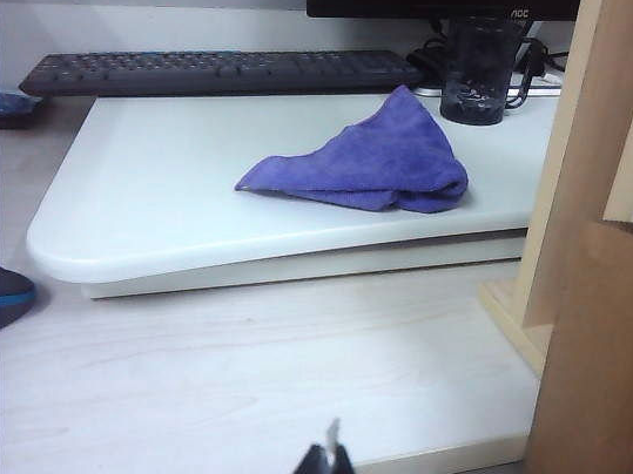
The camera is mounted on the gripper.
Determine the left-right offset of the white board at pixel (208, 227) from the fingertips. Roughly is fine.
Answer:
left 0.11 m
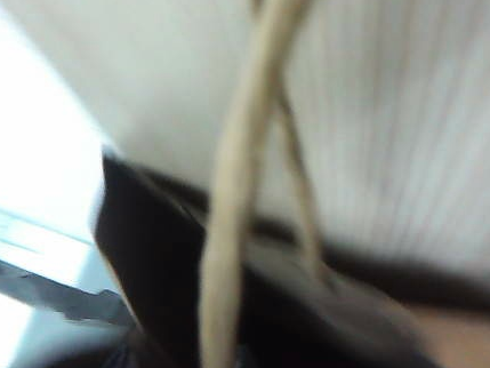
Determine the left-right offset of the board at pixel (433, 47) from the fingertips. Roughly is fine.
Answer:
right 0.03 m
